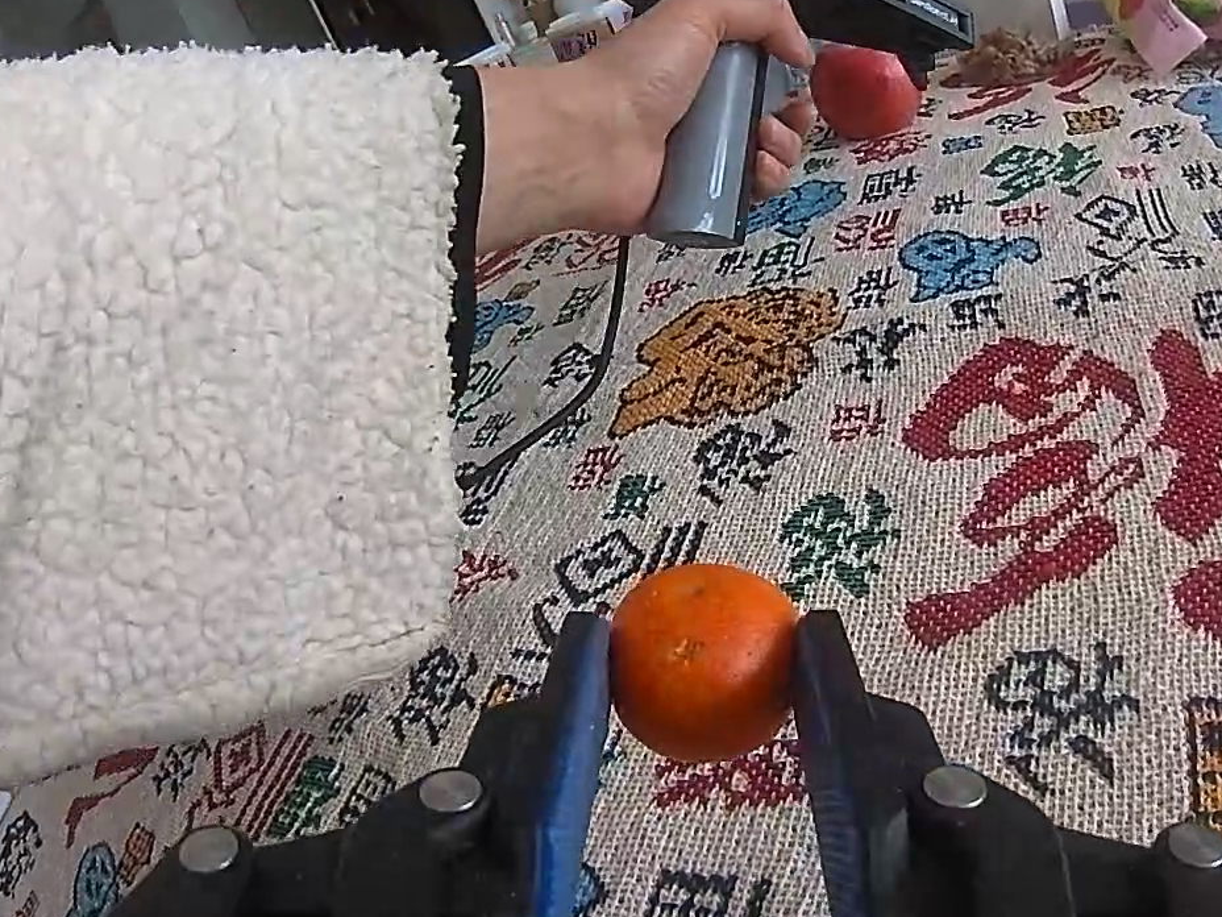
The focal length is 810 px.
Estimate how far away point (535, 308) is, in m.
0.431
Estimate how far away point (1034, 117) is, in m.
0.400
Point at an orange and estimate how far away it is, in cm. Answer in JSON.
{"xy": [702, 642], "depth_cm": 11.7}
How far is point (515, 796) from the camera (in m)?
0.078
